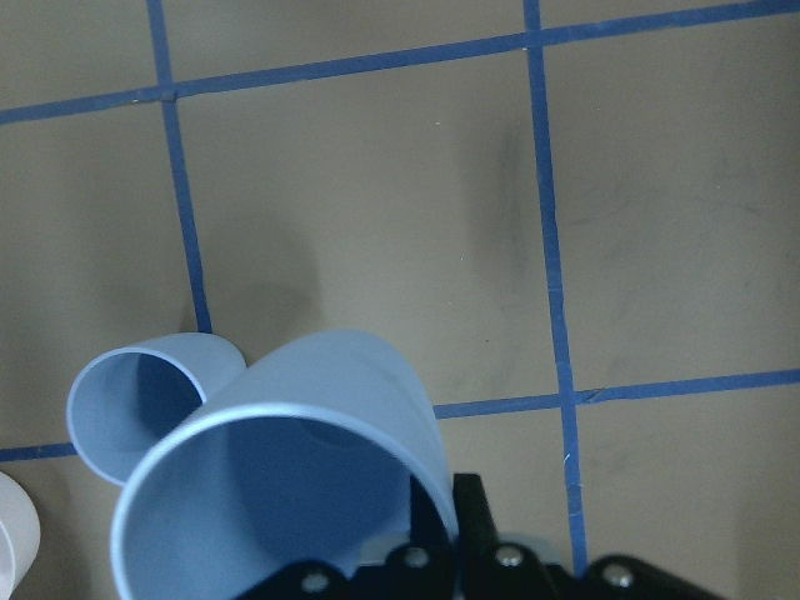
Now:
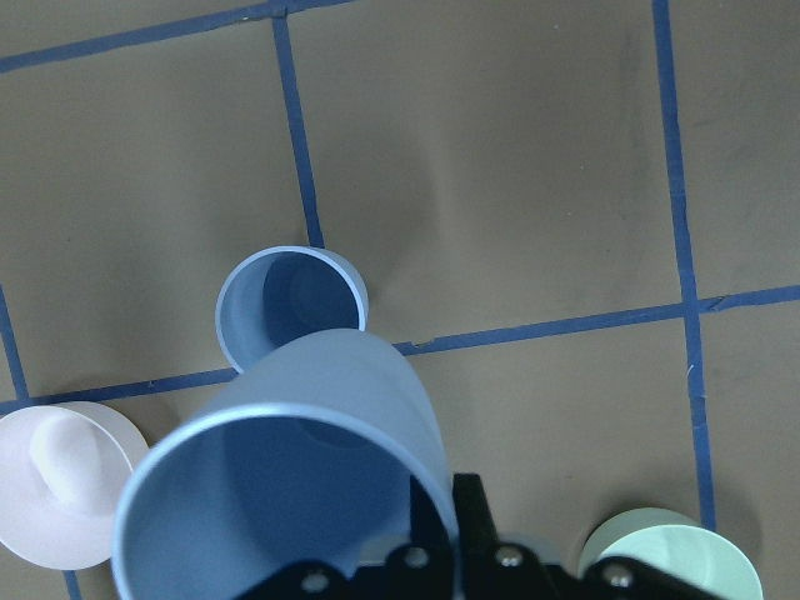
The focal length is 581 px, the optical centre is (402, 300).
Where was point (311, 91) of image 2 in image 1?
[199, 174]
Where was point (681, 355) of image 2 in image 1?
[558, 444]
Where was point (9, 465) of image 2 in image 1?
out of view
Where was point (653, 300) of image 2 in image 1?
[530, 390]
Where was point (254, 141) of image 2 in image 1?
[142, 220]
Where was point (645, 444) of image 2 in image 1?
[522, 529]
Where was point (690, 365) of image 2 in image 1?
[566, 454]
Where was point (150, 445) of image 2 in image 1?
[37, 511]
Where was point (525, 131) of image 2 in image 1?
[408, 222]
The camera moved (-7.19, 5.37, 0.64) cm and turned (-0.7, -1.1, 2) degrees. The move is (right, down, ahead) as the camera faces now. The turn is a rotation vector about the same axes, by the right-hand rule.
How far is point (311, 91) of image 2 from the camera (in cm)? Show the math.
Same point in image 1: (199, 174)
Lens distortion: small
Corrected for the turn = (199, 174) rotated by (0.7, 1.1, -2) degrees = (207, 174)
Disparity in x = 207 - 311 = -104 px
Pixels from centre = 207 - 402 = -195 px
Depth = (focal length × move right - pixels from centre × move ahead) / disparity = (581 × (-7.19) - (-195) × 0.64) / (-104) = (-4177.39 - (-124.8)) / (-104) = -4052.59 / (-104) = 39.0 cm
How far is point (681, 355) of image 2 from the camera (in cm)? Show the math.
Same point in image 1: (558, 444)
Lens distortion: small
Corrected for the turn = (558, 444) rotated by (0.7, 1.1, -2) degrees = (574, 432)
Disparity in x = 574 - 681 = -107 px
Pixels from centre = 574 - 402 = 172 px
Depth = (focal length × move right - pixels from centre × move ahead) / disparity = (581 × (-7.19) - 172 × 0.64) / (-107) = (-4177.39 - 110.08) / (-107) = -4287.47 / (-107) = 40.1 cm
